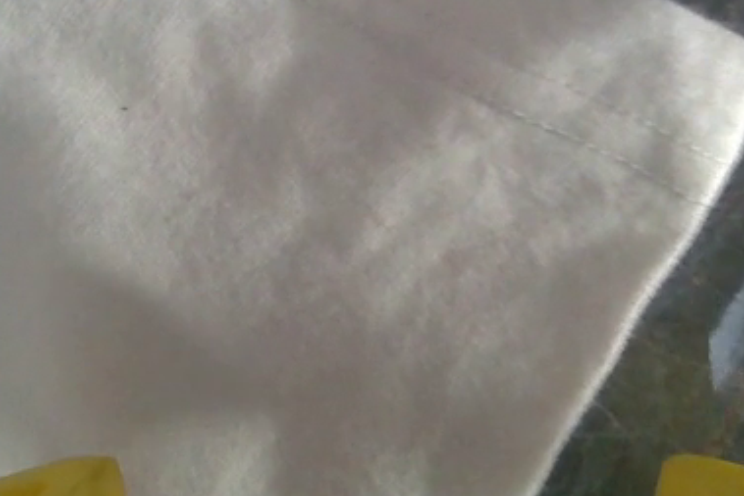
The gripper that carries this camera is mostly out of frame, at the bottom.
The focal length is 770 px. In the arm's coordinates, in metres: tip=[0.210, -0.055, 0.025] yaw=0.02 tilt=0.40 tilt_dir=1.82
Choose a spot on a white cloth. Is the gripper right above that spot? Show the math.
White cloth: at (193, 151)
Going straight down, the gripper lands at: (400, 443)
Gap right in the picture ~ -0.029 m
Gap up in the picture ~ 0.042 m
Picture right, in the arm's axes = (cos(yaw), sin(yaw)) = (cos(0.02), sin(0.02)) = (1.000, 0.020)
Picture up, in the arm's axes = (-sin(yaw), cos(yaw)) = (-0.020, 1.000)
Move = gap right * picture right + gap up * picture up = -0.029 * (1.000, 0.020) + 0.042 * (-0.020, 1.000) = (-0.030, 0.041) m
Goal = tip + move = (0.210, -0.055) + (-0.030, 0.041) = (0.180, -0.014) m
Distance to move = sqrt((-0.030)**2 + 0.041**2) = 0.051 m
Lined up (within 0.02 m)? 0.051 >= 0.02, so no
